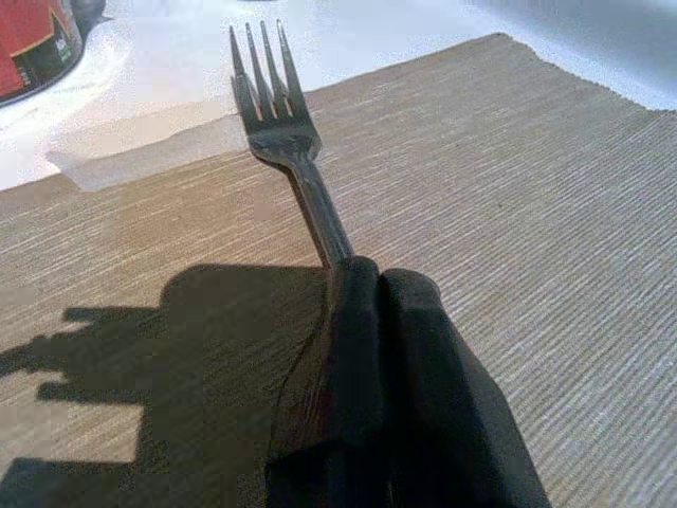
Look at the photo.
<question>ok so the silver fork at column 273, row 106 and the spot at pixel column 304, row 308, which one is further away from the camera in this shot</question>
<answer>The silver fork at column 273, row 106</answer>
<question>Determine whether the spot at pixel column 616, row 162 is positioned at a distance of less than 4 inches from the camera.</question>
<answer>No</answer>
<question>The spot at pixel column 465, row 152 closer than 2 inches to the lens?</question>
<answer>No</answer>
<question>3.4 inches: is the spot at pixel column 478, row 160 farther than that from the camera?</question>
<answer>Yes</answer>
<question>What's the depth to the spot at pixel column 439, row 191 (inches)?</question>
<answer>About 5.6 inches</answer>
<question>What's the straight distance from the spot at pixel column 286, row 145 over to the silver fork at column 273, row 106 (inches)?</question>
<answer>About 1.0 inches</answer>
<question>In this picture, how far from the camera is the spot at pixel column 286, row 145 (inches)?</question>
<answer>About 6.0 inches</answer>
